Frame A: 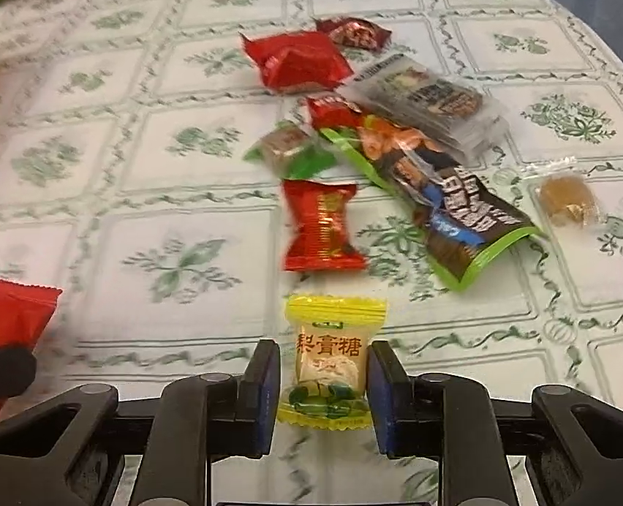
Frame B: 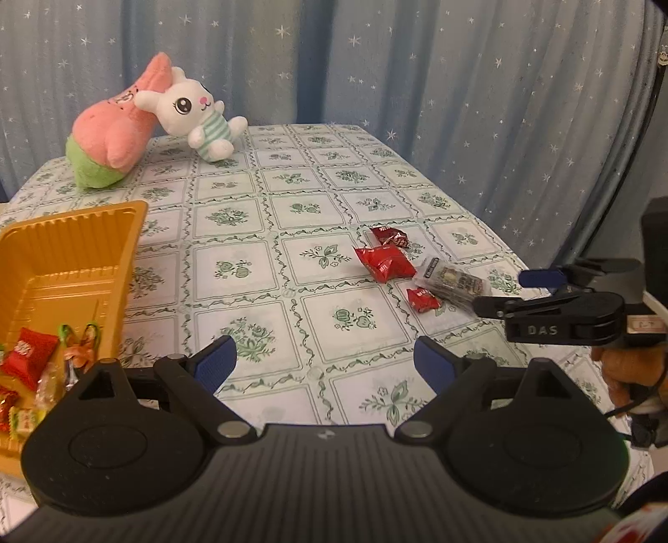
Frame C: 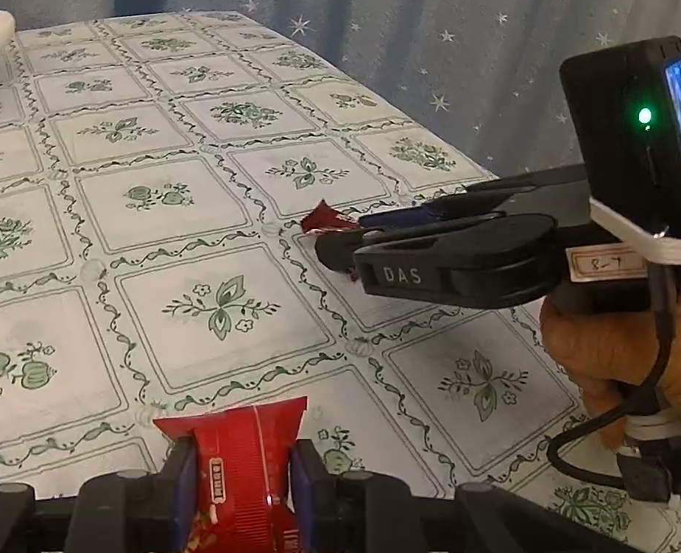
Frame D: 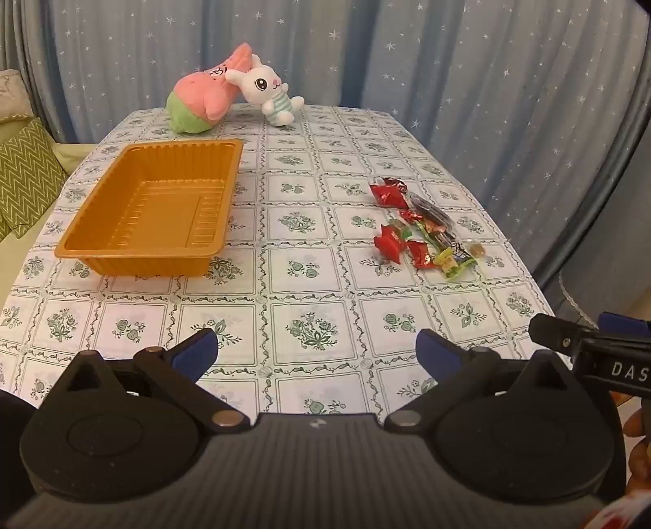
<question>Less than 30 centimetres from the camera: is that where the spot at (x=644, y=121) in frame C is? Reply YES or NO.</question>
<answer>YES.</answer>
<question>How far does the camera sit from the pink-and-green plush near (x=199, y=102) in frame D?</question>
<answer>Somewhere near 53.0 centimetres.</answer>
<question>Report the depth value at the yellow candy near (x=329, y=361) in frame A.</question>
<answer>I'd say 14.2 centimetres.</answer>
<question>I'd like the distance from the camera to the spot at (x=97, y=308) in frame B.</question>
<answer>24.4 centimetres or so.</answer>
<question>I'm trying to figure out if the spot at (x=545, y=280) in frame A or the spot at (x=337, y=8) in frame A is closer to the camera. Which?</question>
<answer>The spot at (x=545, y=280) in frame A is nearer the lens.</answer>
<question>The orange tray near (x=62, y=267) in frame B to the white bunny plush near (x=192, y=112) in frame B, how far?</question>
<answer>I get 29.5 centimetres.</answer>
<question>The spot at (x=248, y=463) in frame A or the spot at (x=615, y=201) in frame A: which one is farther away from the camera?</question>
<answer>That would be the spot at (x=615, y=201) in frame A.</answer>
